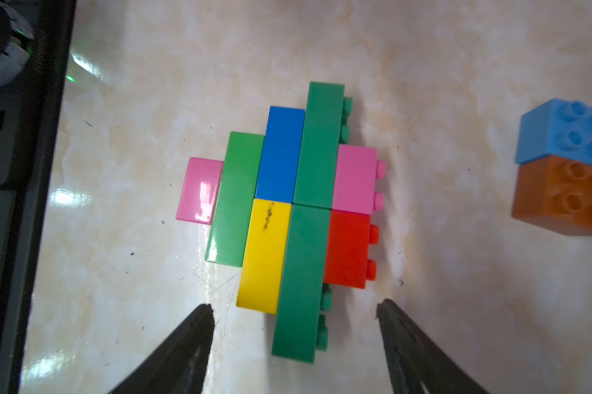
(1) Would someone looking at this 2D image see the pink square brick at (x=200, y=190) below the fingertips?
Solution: No.
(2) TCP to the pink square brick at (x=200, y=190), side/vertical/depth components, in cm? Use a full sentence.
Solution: In the tool frame, the pink square brick at (x=200, y=190) is offset from the fingertips by 5.0 centimetres to the left, 3.8 centimetres up and 3.8 centimetres forward.
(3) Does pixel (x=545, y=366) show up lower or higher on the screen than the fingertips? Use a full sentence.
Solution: Pixel (x=545, y=366) is lower in the photo.
